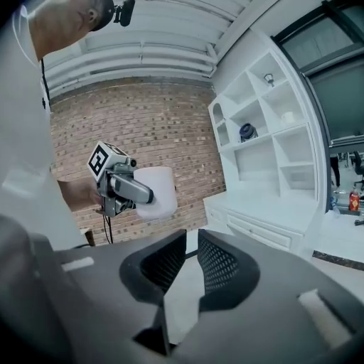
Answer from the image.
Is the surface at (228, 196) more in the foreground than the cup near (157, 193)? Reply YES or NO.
NO.

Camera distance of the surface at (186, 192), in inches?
51.2 inches.

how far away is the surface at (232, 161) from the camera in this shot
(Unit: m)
1.324 metres.

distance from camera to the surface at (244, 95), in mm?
913 millimetres.

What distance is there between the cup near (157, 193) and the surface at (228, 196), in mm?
1063 millimetres.

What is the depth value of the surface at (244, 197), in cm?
89.0 centimetres.

